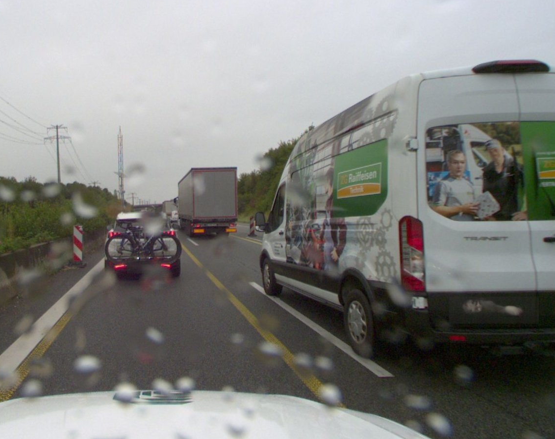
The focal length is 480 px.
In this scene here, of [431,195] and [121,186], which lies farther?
[121,186]

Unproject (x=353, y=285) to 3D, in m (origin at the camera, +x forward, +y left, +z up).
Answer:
(5.54, -0.73, -0.69)

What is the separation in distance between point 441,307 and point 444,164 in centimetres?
111

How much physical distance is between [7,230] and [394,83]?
8.54m

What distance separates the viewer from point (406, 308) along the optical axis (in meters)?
4.40

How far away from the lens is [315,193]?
651 centimetres

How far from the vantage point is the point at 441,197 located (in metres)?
4.29

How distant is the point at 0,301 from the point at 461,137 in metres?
6.68

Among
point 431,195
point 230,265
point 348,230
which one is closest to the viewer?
point 431,195

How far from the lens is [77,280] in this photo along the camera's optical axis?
33.2 ft

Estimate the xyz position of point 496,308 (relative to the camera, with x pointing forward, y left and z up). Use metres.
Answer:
(4.26, -1.57, -0.67)

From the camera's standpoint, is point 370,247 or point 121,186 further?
point 121,186

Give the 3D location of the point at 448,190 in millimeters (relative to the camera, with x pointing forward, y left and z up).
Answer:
(4300, -1273, 229)

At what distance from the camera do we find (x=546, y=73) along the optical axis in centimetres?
458

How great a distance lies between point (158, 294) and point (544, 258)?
237 inches

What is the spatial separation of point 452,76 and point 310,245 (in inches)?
116

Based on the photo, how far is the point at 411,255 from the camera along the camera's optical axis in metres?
4.44

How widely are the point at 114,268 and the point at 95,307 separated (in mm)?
2346

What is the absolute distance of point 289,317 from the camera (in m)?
7.04

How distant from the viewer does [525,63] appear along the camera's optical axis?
14.9ft

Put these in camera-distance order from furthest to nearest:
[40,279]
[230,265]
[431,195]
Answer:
[230,265]
[40,279]
[431,195]

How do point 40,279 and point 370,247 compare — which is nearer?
point 370,247

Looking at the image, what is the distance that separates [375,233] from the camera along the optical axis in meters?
5.01
